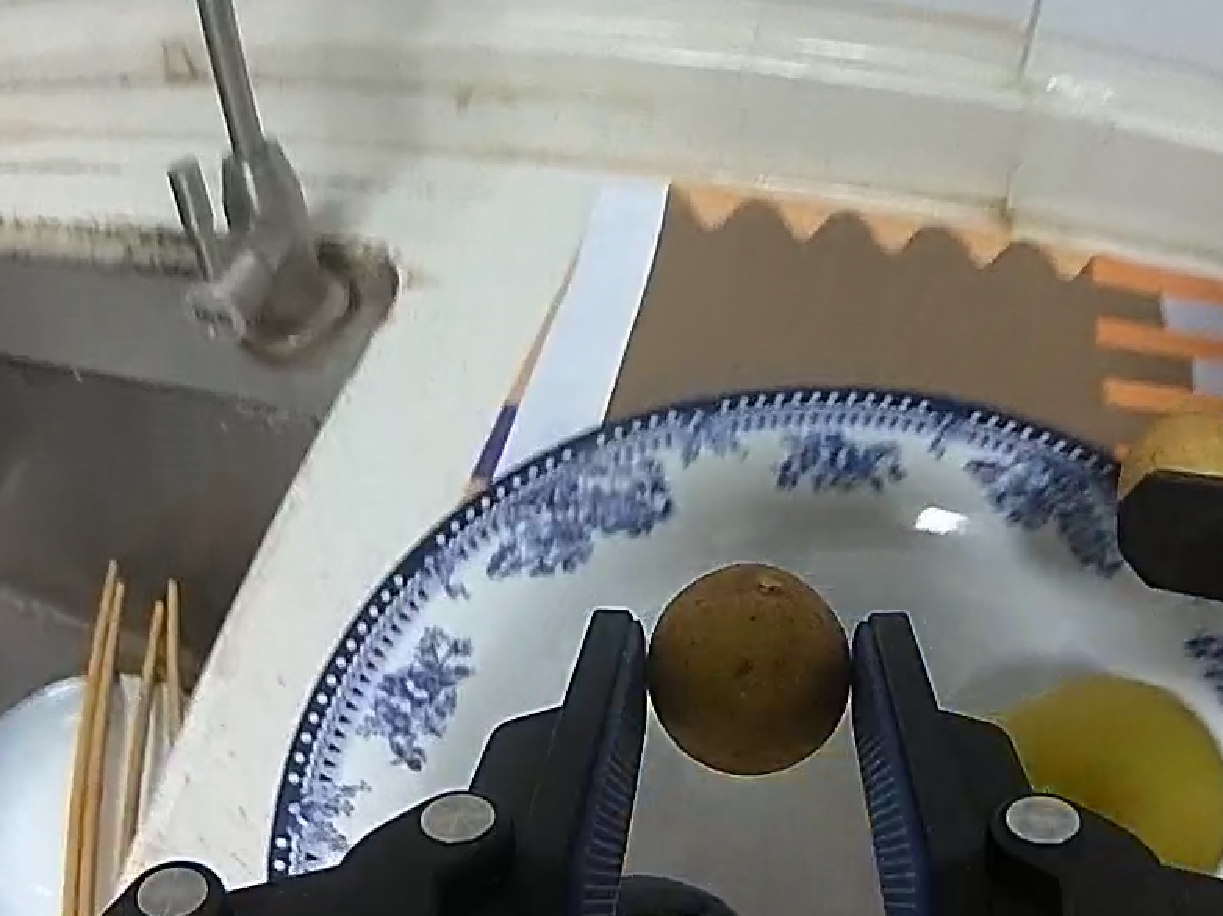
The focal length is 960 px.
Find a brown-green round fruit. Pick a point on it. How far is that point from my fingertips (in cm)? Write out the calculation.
Where the fingertips would meet: at (746, 646), depth: about 13.1 cm
Brown-green round fruit: at (745, 657), depth: about 11.0 cm
Forward = object depth - fingertip depth = 11.0 - 13.1 = -2.1 cm
Right of the fingertips: about 0.0 cm
Down from the fingertips: about -0.4 cm
Distance = sqrt(forward^2 + right^2 + down^2) = sqrt((-2.1)^2 + 0.0^2 + (-0.4)^2) = 2.1 cm
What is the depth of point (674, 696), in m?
0.11
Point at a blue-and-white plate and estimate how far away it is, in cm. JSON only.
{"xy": [954, 516], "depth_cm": 21.4}
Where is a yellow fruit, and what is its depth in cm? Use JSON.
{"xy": [1118, 749], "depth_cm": 13.8}
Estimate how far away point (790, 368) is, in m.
0.25
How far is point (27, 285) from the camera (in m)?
0.28
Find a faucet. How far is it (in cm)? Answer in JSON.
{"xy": [268, 289], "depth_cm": 24.4}
